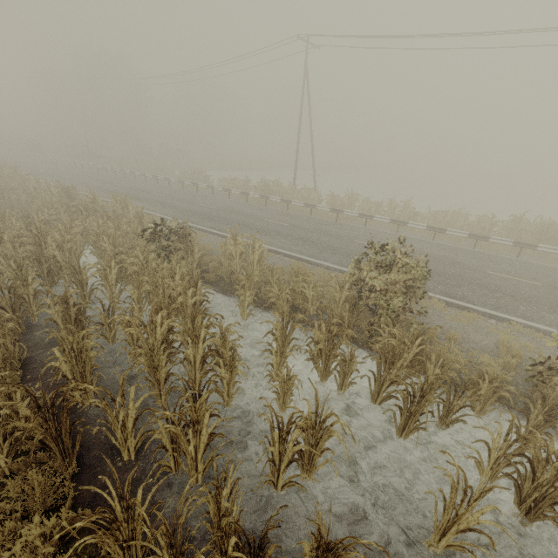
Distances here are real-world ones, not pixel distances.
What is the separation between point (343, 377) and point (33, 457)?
525cm

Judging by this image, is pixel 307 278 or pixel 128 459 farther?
pixel 307 278

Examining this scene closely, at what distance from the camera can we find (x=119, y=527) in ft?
9.28

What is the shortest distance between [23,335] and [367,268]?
9.00m

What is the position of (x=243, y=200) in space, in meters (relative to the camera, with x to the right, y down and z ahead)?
(-3.01, -6.73, 23.80)

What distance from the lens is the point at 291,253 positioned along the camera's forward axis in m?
12.7

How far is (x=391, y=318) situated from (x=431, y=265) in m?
6.42

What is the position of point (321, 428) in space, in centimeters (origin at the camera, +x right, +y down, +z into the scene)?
(61, 217, 405)

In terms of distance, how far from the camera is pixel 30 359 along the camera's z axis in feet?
21.1

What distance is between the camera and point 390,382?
5555mm

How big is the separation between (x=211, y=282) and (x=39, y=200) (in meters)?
11.2

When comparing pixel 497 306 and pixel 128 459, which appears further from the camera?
pixel 497 306

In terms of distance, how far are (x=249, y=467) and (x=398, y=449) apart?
276cm

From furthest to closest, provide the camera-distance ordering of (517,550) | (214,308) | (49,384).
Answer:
1. (214,308)
2. (49,384)
3. (517,550)

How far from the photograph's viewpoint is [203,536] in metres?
3.80

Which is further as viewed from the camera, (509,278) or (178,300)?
(509,278)

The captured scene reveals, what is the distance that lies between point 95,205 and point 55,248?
631cm

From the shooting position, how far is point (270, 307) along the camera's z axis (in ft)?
29.8

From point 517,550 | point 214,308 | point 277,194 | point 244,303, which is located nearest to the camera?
point 517,550
